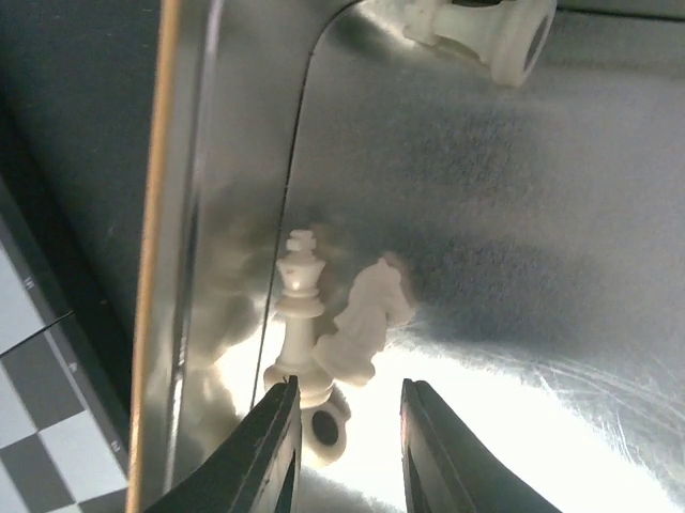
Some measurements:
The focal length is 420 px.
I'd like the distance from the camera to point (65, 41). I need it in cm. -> approx. 13.7 centimeters
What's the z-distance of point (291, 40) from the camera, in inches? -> approx. 3.6 inches
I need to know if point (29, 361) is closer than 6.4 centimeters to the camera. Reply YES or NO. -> NO
